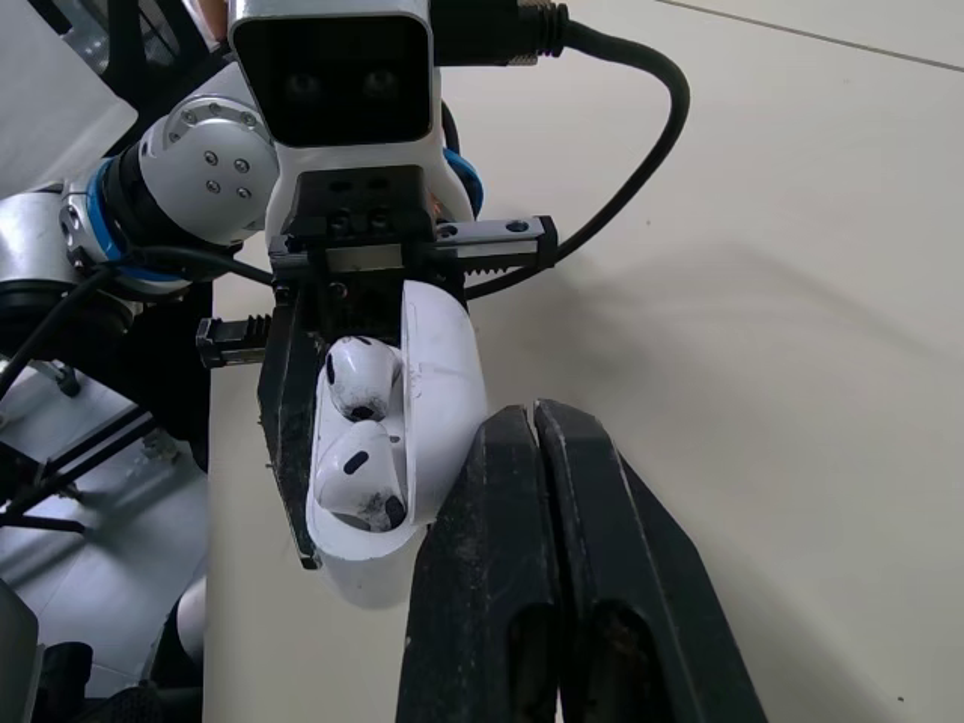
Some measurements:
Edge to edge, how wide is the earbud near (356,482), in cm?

1.2 cm

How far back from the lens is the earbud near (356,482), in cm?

9.1 cm

